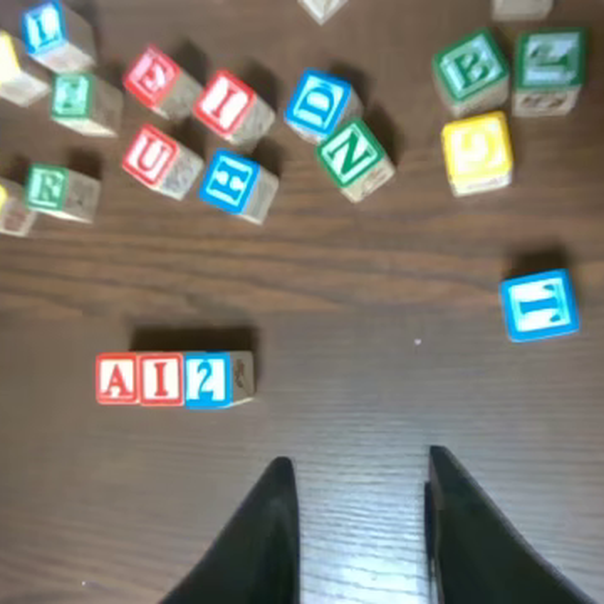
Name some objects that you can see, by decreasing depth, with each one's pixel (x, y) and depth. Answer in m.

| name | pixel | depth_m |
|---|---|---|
| blue letter block | [44, 26] | 0.349 |
| green letter block | [57, 192] | 0.340 |
| green letter block | [84, 104] | 0.336 |
| blue letter block | [230, 180] | 0.306 |
| blue letter block | [207, 380] | 0.303 |
| blue letter block | [319, 103] | 0.294 |
| green letter block | [358, 163] | 0.286 |
| green letter block | [472, 74] | 0.272 |
| yellow letter block | [479, 155] | 0.269 |
| green letter block | [549, 64] | 0.262 |
| blue letter block | [539, 306] | 0.257 |

